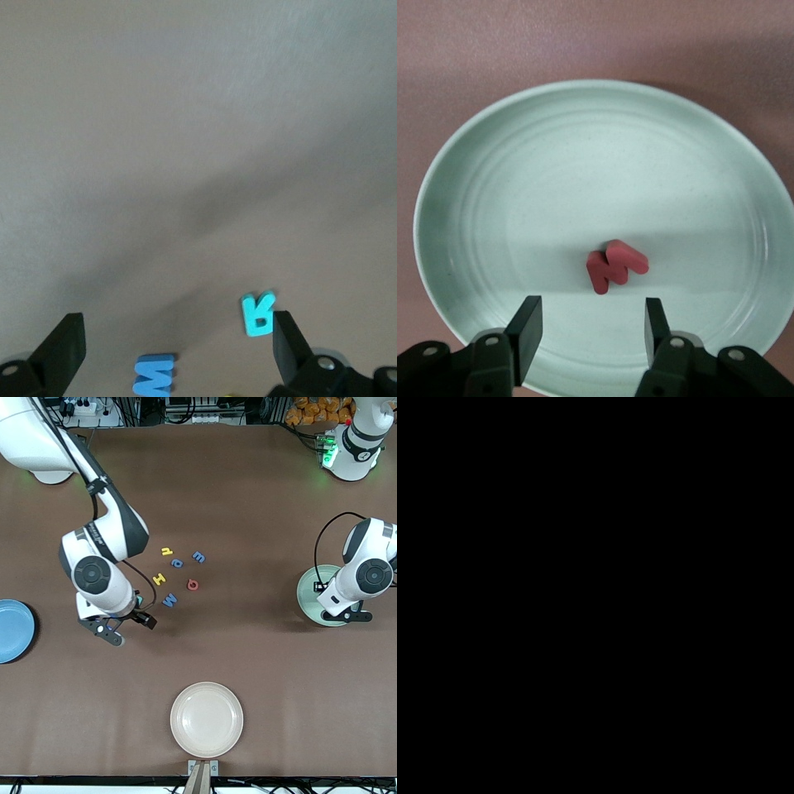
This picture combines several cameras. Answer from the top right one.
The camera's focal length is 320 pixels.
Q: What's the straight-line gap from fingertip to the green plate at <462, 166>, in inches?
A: The green plate at <462, 166> lies roughly 4.1 in from the fingertips.
